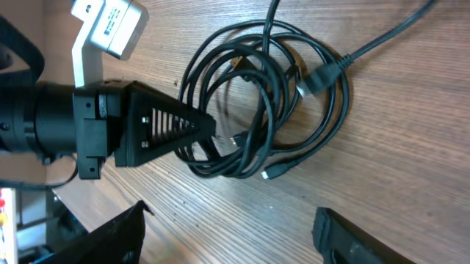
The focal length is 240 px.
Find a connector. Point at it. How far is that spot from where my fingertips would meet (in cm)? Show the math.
Where the fingertips would meet: pixel (232, 218), depth ≈ 9.5 cm
Connector: pixel (319, 81), depth ≈ 21.3 cm
Ahead = object depth - fingertip depth = 21.3 - 9.5 = 11.8 cm
Right of the fingertips ≈ 7.8 cm
Down from the fingertips ≈ -8.0 cm
Total distance = √(ahead² + right² + down²) = √(11.8² + 7.8² + (-8.0)²) = 16.3 cm
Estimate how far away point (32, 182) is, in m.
0.731
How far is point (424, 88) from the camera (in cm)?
18.3
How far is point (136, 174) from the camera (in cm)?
43.7
